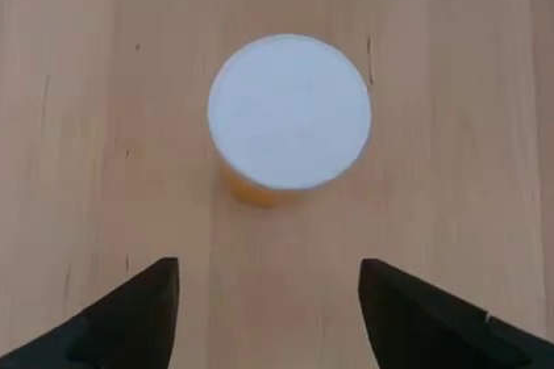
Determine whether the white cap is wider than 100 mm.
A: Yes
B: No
B: No
